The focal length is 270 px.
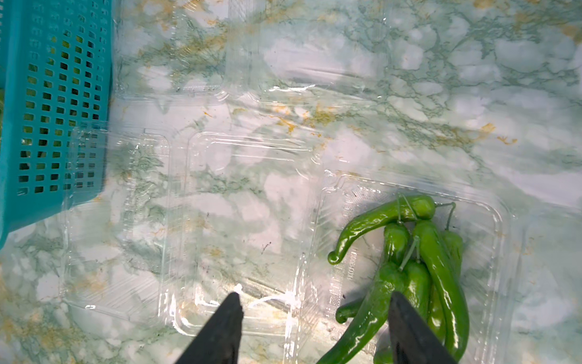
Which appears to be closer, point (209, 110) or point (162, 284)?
point (209, 110)

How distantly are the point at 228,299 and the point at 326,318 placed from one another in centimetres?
19.1

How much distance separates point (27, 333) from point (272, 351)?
34.2 cm

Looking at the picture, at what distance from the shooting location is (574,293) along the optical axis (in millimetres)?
198

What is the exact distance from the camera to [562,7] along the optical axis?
18.9 cm

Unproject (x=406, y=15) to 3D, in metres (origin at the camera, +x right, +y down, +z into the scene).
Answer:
(0.105, -0.141, 0.225)

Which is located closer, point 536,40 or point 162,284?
point 536,40

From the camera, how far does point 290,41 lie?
0.847ft

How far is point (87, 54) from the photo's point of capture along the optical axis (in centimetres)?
29.4

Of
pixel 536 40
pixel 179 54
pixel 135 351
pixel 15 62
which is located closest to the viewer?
pixel 536 40

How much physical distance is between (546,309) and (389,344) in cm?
12.3

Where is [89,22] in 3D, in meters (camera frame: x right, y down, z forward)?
(-0.221, -0.165, 0.291)

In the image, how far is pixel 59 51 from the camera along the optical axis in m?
0.264

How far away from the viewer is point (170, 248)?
0.307m

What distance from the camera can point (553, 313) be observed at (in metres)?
0.202

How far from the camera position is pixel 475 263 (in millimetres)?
217

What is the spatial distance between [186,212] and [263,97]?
0.469 ft
